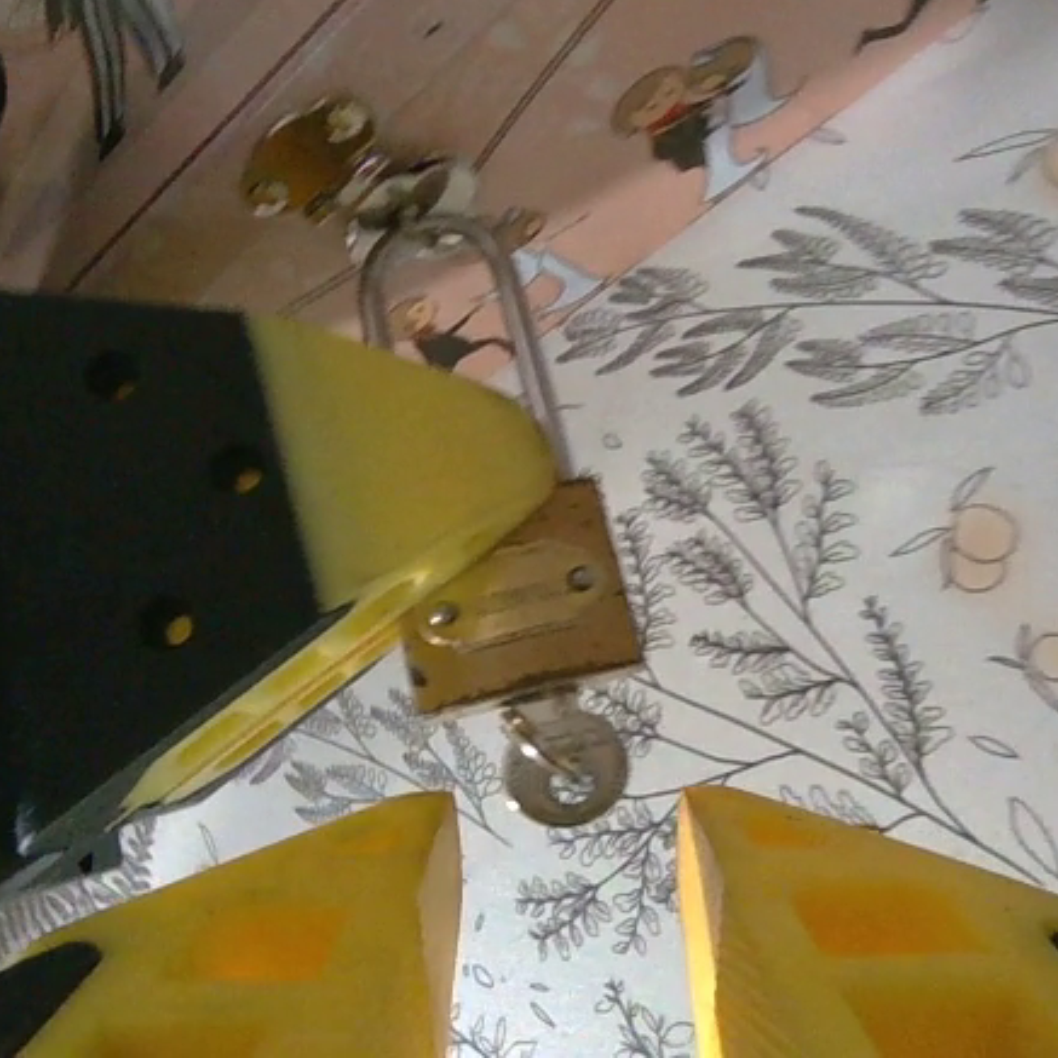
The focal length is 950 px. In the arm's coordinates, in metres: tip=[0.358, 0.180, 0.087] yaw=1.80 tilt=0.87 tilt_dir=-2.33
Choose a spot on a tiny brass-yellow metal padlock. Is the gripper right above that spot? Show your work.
Tiny brass-yellow metal padlock: pixel (536, 623)
Spot straight below the gripper: (811, 788)
Gap right in the picture ≈ -0.013 m
Gap up in the picture ≈ 0.023 m
Picture right, in the arm's axes = (cos(yaw), sin(yaw)) = (cos(1.80), sin(1.80)) = (-0.227, 0.974)
Picture up, in the arm's axes = (-sin(yaw), cos(yaw)) = (-0.974, -0.227)
Move = gap right × picture right + gap up × picture up = -0.013 × (-0.227, 0.974) + 0.023 × (-0.974, -0.227) = (-0.019, -0.018) m
Goal = tip + move = (0.358, 0.180) + (-0.019, -0.018) = (0.339, 0.162) m
Length of the move = √((-0.019)² + (-0.018)²) = 0.026 m
Lined up (within 0.02 m)? 0.026 ≥ 0.02, so no
